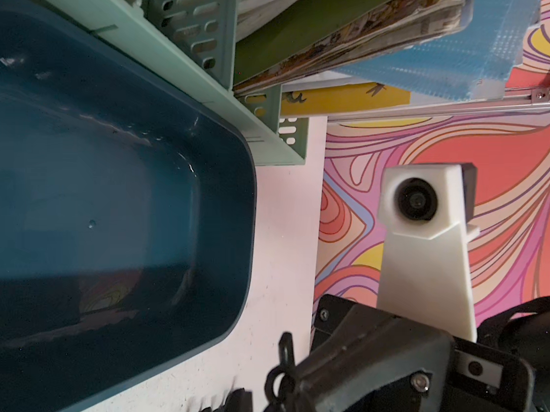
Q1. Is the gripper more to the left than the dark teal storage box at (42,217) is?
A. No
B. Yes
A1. A.

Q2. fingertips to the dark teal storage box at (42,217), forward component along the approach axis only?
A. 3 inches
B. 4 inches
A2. B.

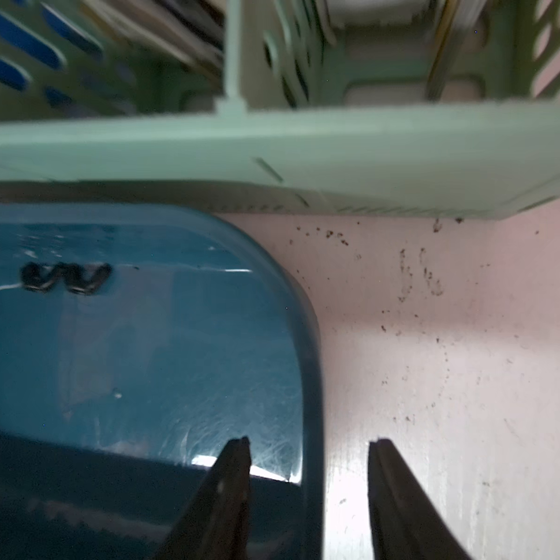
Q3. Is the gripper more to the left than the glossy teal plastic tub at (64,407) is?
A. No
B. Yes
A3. A.

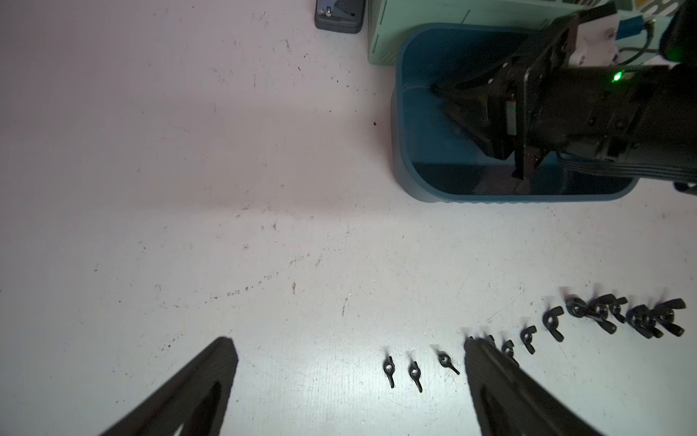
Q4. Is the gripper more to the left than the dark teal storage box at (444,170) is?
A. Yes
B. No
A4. A.

